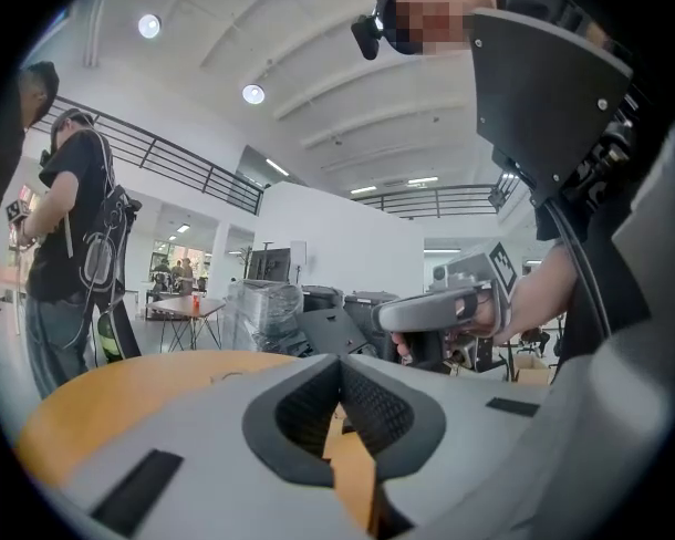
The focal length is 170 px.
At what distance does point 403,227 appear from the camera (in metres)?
2.587

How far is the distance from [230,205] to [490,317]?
5079mm

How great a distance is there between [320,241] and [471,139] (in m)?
6.072

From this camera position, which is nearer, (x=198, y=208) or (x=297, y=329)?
(x=297, y=329)

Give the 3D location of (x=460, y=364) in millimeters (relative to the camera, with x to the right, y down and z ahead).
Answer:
(146, 113, 156)

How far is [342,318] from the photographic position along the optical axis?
4.416 feet

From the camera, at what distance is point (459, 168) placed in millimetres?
5005

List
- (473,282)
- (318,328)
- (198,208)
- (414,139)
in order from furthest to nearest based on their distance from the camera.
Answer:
(414,139) → (198,208) → (318,328) → (473,282)

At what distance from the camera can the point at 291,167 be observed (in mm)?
5407

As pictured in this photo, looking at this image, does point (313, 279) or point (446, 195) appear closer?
point (313, 279)

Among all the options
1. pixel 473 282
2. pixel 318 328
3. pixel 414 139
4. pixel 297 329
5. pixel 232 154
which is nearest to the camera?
pixel 473 282

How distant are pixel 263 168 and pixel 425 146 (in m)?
5.846

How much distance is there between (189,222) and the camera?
3.792 meters

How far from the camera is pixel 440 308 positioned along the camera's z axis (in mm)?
126

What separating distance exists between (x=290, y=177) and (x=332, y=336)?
20.950 ft

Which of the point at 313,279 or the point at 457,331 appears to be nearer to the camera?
the point at 457,331

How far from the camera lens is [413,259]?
2.439 metres

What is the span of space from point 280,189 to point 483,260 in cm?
496.2

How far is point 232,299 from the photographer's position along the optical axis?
1.435 metres

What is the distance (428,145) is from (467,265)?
686.8 cm

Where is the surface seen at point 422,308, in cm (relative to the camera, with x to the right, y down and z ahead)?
(7.0, 3.2, 12.7)

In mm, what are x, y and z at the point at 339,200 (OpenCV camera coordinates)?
(33, -1405, 3225)

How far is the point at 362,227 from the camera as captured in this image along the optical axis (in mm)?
2905
